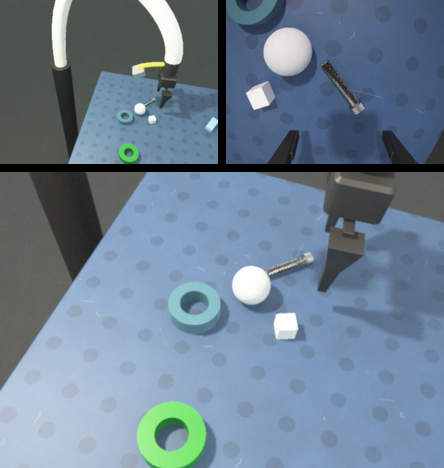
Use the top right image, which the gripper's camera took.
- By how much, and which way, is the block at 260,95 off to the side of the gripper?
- Looks like 0.081 metres to the left.
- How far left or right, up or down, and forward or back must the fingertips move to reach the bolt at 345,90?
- 0.004 metres to the right, 0.035 metres up and 0.023 metres forward, gripper frame.
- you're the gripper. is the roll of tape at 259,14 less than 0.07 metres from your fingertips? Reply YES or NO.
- NO
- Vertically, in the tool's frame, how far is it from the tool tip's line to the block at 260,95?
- Target offset 0.034 metres up.
